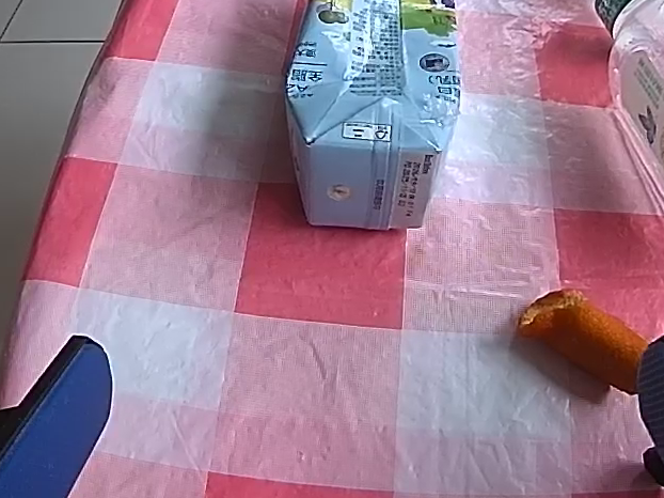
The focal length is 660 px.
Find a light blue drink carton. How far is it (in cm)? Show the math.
Location: (372, 83)
Edge pixels: (288, 74), (459, 86)
Apparent size = sqrt((459 - 288)^2 + (86 - 74)^2) = 171 px
Real size: about 5.9 cm
Distance from the camera = focal length * real size / apparent size = 660 * 5.9 / 171 = 22.8 cm
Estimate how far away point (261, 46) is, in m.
0.28
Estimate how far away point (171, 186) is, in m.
0.24
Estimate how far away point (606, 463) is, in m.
0.18
